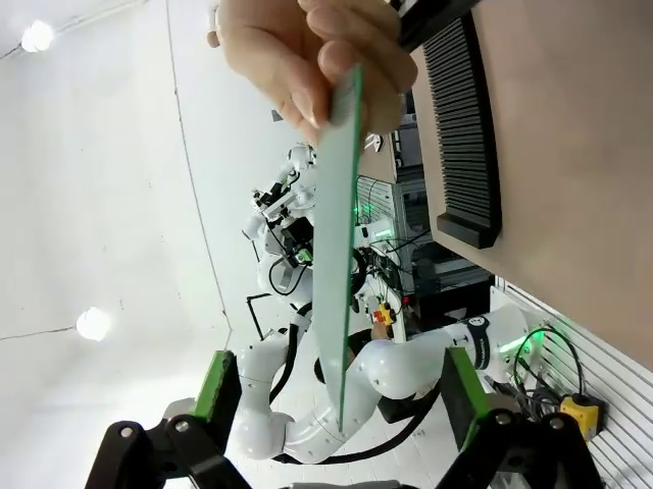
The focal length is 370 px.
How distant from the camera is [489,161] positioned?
1.801ft

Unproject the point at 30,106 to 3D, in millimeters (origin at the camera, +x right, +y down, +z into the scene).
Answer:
(-4259, -2076, 3689)

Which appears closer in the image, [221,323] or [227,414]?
[227,414]

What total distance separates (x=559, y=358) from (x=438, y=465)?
2458mm

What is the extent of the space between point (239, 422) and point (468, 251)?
2.048 feet

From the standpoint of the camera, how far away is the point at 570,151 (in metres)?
0.37

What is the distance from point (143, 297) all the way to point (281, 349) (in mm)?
4757

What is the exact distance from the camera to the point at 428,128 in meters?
0.78

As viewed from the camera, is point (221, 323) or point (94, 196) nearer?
point (94, 196)

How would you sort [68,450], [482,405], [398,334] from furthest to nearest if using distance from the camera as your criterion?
[68,450] > [398,334] > [482,405]

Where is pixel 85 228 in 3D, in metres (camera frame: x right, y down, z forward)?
(-3.408, -0.319, 4.368)

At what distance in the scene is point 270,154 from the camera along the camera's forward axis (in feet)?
15.04

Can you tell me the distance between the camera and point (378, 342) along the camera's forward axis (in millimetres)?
811

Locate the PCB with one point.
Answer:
(337,256)

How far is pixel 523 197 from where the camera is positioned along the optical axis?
49.7cm

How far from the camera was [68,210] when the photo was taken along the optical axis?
13.920 ft

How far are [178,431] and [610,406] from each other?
734 mm

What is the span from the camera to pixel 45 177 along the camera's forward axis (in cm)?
402.2
